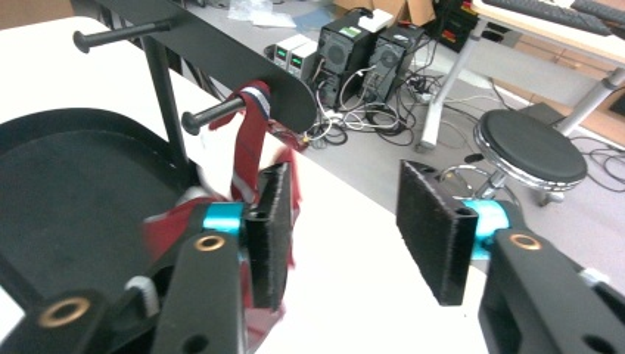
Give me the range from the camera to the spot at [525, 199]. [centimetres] Depth: 143.9 centimetres.
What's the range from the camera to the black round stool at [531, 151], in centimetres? 90.7 centimetres, roughly.
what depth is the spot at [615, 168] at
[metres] Somewhere near 1.782 metres.
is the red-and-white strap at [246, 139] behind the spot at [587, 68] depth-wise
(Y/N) N.
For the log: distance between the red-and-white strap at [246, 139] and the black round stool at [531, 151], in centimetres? It's about 102.8 centimetres.
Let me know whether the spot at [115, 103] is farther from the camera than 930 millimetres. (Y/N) N.
